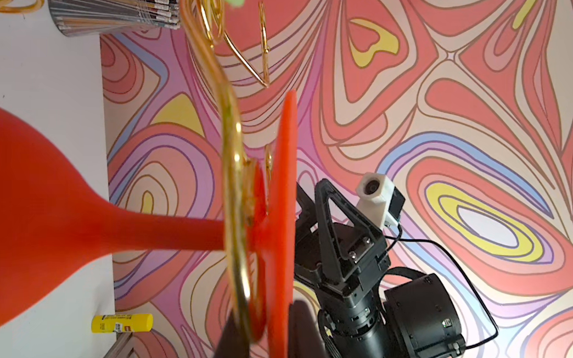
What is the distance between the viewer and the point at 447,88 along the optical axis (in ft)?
2.360

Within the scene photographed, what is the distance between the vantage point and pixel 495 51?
711 millimetres

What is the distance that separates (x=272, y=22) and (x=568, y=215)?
659 millimetres

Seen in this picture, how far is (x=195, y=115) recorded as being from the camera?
732mm

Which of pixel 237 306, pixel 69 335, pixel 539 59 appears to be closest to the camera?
pixel 237 306

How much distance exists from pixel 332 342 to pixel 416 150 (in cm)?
42.9

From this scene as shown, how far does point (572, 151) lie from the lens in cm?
73.1

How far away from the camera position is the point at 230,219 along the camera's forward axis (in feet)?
0.263

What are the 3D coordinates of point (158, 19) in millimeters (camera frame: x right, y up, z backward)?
(-197, 229, -523)

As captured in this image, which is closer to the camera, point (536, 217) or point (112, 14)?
point (112, 14)

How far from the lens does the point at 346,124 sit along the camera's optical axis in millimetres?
730

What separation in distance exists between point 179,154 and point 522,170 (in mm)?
666

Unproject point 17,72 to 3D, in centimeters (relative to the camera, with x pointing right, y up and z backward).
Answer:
(-35.3, 12.9, -44.2)

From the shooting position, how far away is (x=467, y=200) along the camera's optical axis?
744 millimetres

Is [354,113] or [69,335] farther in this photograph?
[354,113]

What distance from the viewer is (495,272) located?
762mm

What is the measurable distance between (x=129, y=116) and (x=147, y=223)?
71.0cm

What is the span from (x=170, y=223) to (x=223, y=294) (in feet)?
2.317

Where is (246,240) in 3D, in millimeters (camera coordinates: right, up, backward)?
(-9, -12, -83)

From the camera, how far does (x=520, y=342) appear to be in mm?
782

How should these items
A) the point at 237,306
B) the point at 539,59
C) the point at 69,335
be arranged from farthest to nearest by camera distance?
the point at 539,59
the point at 69,335
the point at 237,306

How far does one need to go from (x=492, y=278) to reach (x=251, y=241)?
80.0 cm
